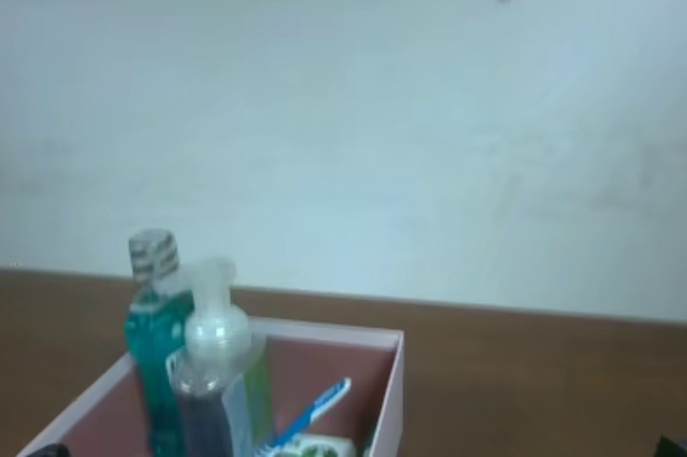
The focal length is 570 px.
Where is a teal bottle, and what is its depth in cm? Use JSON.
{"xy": [159, 311], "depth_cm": 38.6}
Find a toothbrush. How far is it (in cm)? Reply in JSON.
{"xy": [264, 454], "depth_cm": 40.7}
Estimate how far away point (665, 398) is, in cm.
49.4
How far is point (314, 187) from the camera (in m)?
0.669
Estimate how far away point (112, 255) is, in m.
0.770
